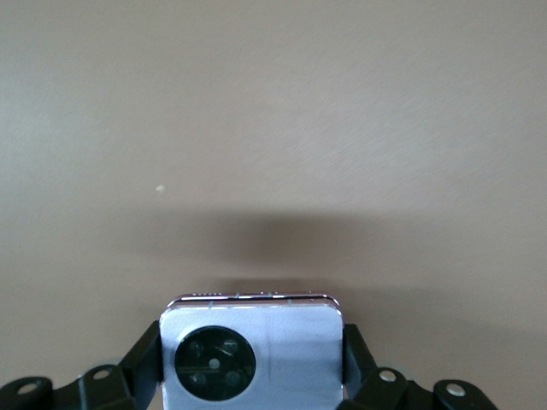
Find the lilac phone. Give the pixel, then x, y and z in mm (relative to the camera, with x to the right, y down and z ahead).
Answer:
(254,359), at (-9, 62, 135)

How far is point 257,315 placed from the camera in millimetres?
135

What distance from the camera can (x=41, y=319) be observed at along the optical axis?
221 mm

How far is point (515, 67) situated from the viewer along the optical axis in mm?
178

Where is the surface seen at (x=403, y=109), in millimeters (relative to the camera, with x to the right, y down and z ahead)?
(72, -56, 186)

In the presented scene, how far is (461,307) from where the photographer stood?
7.47 inches

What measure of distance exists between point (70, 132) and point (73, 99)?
0.069 ft

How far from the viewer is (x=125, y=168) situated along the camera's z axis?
207 mm

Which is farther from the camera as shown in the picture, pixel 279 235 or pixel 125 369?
pixel 279 235

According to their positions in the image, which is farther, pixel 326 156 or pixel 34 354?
pixel 34 354

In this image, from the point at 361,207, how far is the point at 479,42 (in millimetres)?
109

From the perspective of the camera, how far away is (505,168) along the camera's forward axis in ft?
0.597

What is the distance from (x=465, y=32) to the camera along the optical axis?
0.588 feet

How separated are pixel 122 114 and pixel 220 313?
5.64 inches

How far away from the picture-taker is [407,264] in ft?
0.629

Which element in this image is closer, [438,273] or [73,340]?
[438,273]

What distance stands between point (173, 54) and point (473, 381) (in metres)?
0.263

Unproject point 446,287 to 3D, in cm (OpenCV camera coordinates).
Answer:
(9.8, 4.5, 19.0)
